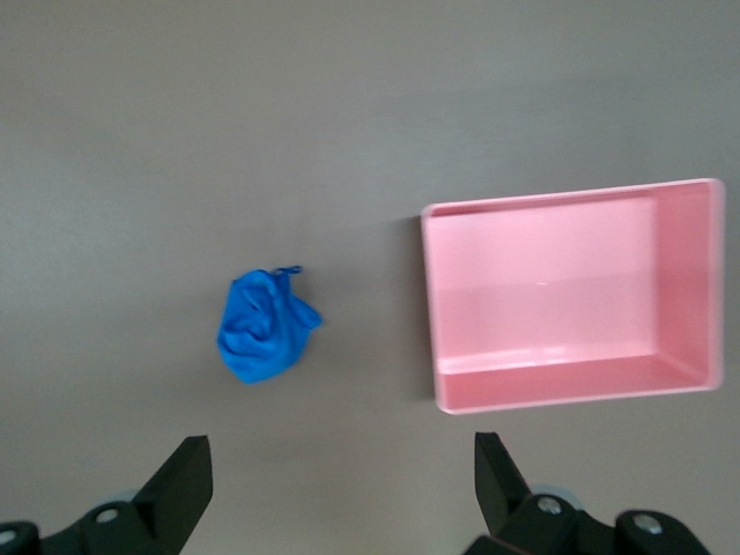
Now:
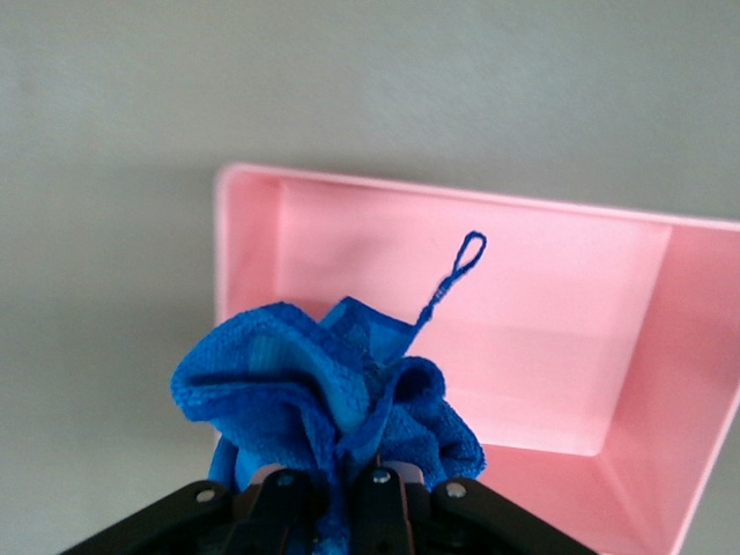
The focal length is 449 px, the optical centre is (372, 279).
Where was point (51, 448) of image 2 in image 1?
[291, 435]
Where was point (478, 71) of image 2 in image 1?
[524, 138]
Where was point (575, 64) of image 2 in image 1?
[575, 124]
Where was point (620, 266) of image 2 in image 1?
[631, 226]
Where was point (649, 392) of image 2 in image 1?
[673, 295]
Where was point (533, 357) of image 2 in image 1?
[596, 295]
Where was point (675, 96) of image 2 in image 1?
[632, 128]
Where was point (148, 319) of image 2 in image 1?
[353, 325]
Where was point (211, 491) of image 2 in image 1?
on the gripper
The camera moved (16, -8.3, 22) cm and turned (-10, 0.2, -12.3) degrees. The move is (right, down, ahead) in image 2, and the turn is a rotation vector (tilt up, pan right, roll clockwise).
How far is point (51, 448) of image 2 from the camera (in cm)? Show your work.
In image 1: (291, 435)
Lens distortion: small
With the camera's turn undone = (291, 435) rotated by (10, -0.2, 12.3) degrees = (271, 332)
Shift in x = 271 - 51 = 220 px
Pixels from centre = 271 - 372 = -101 px
Depth = (focal length * move right - pixels from centre * move ahead) / shift = (449 * 16 - (-101) * 22) / 220 = (7184 - (-2222)) / 220 = 9406 / 220 = 42.8 cm
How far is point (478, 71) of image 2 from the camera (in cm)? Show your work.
In image 1: (524, 138)
Lens distortion: small
With the camera's turn undone = (524, 138) rotated by (10, -0.2, 12.3) degrees = (569, 86)
Shift in x = 569 - 478 = 91 px
Pixels from centre = 569 - 372 = 197 px
Depth = (focal length * move right - pixels from centre * move ahead) / shift = (449 * 16 - 197 * 22) / 91 = (7184 - 4334) / 91 = 2850 / 91 = 31.3 cm
